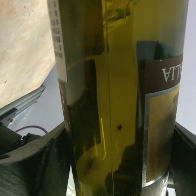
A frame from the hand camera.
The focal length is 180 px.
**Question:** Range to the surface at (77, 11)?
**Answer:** around 6.8 cm

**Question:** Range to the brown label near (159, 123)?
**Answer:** around 8.4 cm

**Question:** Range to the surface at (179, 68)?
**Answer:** around 8.2 cm

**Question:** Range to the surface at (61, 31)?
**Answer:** around 7.7 cm

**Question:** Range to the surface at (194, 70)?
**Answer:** around 66.7 cm

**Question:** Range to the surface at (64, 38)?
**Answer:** around 7.7 cm

